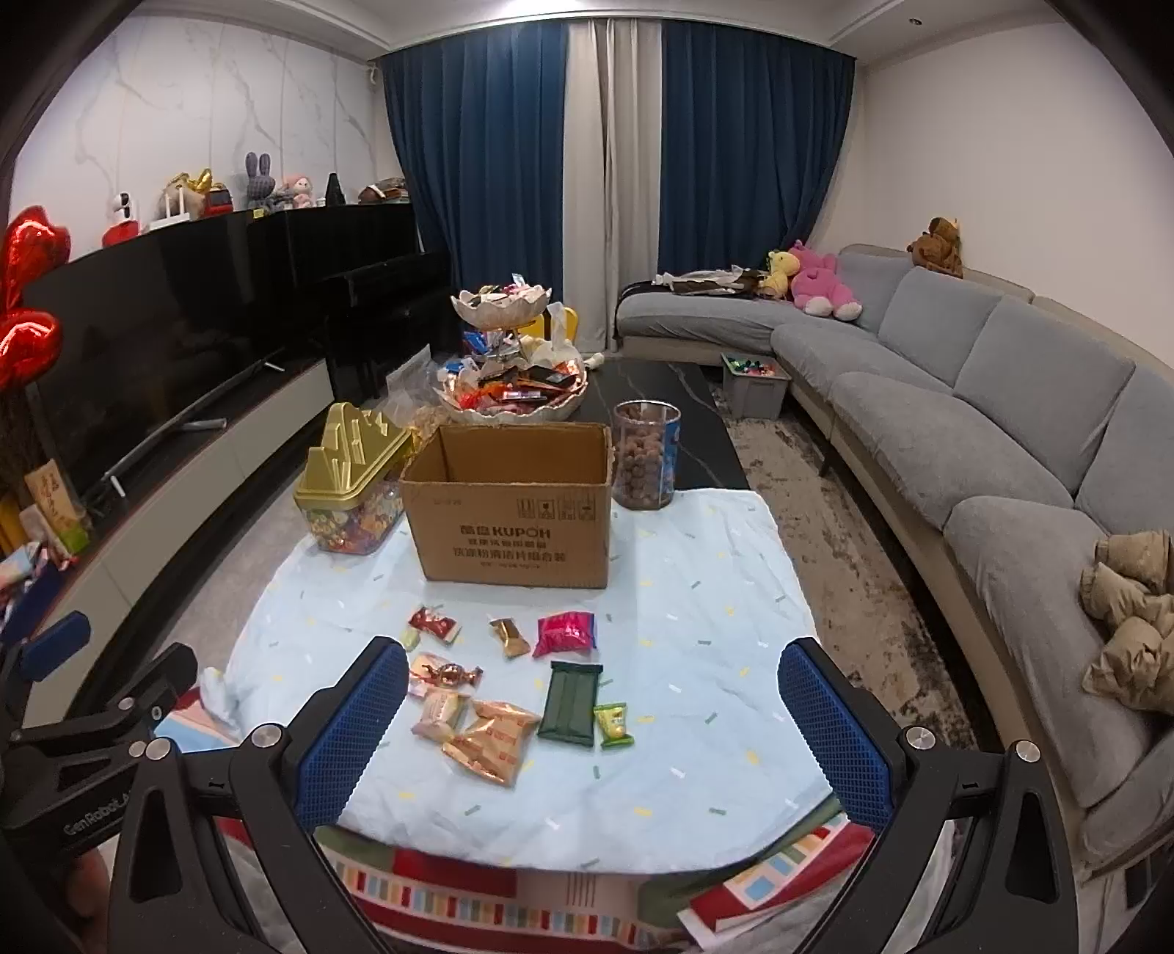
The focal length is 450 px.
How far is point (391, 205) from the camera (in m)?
2.132
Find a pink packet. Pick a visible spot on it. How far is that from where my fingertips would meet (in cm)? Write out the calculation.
Where the fingertips would meet: pixel (597, 630), depth ≈ 12.9 cm
Pink packet: pixel (566, 633), depth ≈ 45.2 cm
Ahead = object depth - fingertip depth = 45.2 - 12.9 = 32.3 cm
Right of the fingertips ≈ -3.0 cm
Down from the fingertips ≈ 9.5 cm
Straight-line distance = √(ahead² + right² + down²) = √(32.3² + (-3.0)² + 9.5²) = 33.8 cm
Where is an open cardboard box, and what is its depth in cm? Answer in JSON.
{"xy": [514, 507], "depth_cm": 47.7}
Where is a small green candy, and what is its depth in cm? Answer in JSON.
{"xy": [611, 725], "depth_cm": 38.2}
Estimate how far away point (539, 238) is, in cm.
240.8
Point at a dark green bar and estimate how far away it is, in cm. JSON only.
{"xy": [571, 701], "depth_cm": 40.8}
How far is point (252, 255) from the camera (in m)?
1.294
